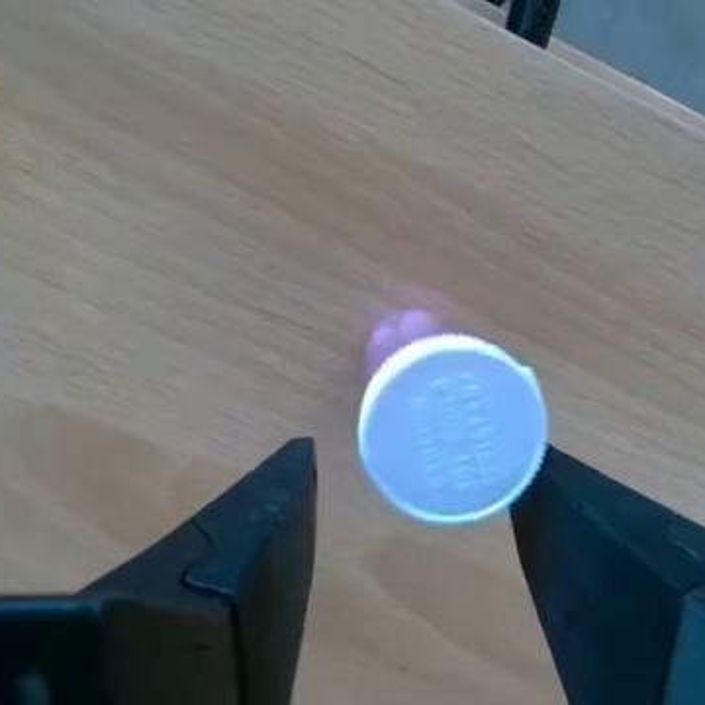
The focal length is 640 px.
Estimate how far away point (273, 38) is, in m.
0.132
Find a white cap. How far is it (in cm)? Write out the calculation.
Location: (455, 414)
Opposite edges: (359, 428), (547, 428)
Size in pixels = 547 - 359 = 188 px
Physical size ~ 2.7 cm
Distance from the camera = focal length * physical size / size in pixels = 640 * 2.7 / 188 = 9.2 cm
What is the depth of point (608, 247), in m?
0.145
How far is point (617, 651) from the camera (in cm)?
7.1
